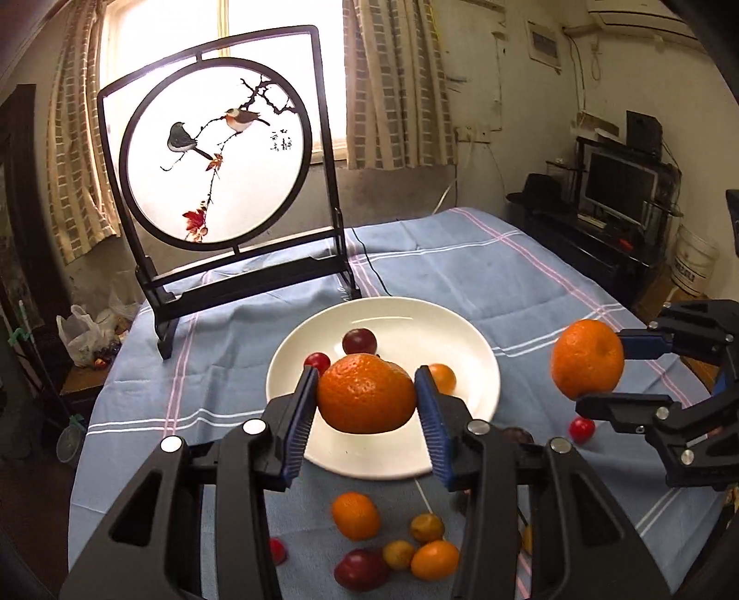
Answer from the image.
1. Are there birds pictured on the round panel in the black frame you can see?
Yes, two birds
2. What's farther from the viewpoint: the white plate @ (471, 351) or the blue checked tablecloth @ (462, 277)? Tell me briefly.
The blue checked tablecloth is deeper.
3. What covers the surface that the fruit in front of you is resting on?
A blue cloth with white and pink stripes
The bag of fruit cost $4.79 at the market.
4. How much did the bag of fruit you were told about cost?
$4.79
5. How far back from the lens is the small orange fruit @ (442, 376)? Tell me briefly.
27.8 centimetres or so.
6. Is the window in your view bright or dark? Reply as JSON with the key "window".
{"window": "bright"}
7. checking depth order, the tangerine @ (356, 515) or the cherry tomato @ (581, 429) nearer the camera? Tell me briefly.
The closer one is the tangerine.
